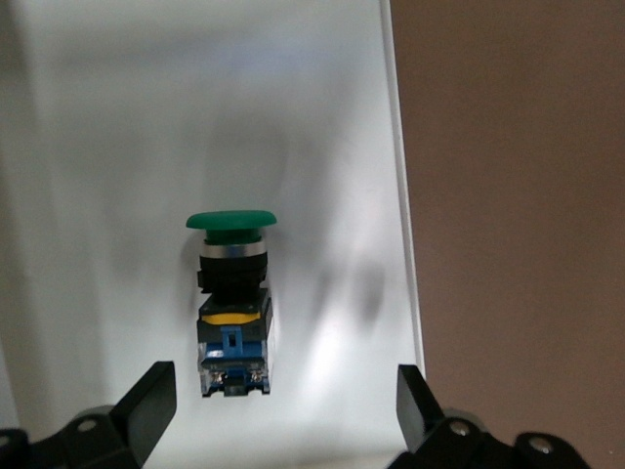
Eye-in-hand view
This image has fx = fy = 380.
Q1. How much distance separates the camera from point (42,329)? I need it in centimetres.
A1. 20.2 cm

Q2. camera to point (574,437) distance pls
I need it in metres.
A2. 0.287 m

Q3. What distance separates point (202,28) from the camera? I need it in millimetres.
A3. 188 mm

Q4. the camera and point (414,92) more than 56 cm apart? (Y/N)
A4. N

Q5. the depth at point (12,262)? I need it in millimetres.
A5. 198 mm

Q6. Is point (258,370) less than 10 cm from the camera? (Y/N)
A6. N

